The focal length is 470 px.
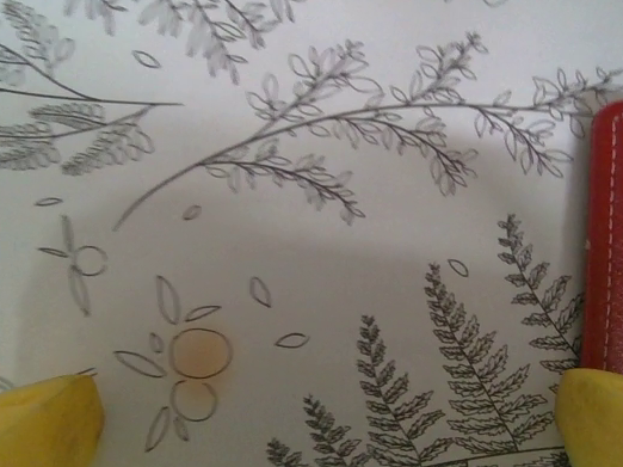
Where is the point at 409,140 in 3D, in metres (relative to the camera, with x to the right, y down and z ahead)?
(0.021, -0.020, 0.100)

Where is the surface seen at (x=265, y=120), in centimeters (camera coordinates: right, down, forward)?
(-1.0, -2.4, 9.9)

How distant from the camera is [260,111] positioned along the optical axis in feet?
0.32

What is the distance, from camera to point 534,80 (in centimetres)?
10.0

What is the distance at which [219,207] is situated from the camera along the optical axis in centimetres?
9.9

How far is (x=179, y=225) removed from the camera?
0.325 ft

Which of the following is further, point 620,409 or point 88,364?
point 88,364

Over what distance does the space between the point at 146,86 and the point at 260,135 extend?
1.04 inches

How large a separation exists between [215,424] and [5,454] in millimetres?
40

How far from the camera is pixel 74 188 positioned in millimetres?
98

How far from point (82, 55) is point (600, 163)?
112 millimetres

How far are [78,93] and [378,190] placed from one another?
0.07m

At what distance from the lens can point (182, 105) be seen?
0.323 ft

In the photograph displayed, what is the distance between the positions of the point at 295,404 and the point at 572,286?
66mm

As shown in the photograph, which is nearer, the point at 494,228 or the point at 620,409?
the point at 620,409

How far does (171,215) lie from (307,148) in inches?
1.27

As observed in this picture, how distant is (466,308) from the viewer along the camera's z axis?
0.10 meters

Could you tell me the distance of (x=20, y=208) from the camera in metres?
0.10

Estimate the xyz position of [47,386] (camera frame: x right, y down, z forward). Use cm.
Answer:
(-4.8, 2.8, 8.6)

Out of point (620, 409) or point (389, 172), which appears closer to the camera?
point (620, 409)

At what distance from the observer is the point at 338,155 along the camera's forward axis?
99 mm
